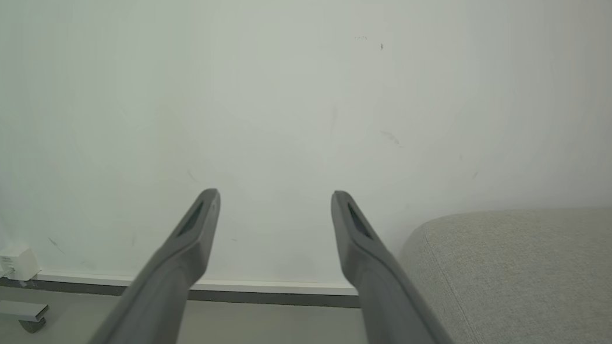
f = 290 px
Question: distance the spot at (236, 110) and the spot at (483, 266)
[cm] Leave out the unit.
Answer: 46.9

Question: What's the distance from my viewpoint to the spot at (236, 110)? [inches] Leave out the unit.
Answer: 21.9

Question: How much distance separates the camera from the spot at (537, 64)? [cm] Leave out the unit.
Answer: 49.2

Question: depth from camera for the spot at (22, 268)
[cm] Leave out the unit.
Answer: 71.5

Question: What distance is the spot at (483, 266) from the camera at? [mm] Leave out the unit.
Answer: 349

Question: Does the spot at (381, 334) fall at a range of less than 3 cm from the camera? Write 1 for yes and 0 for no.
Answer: 0

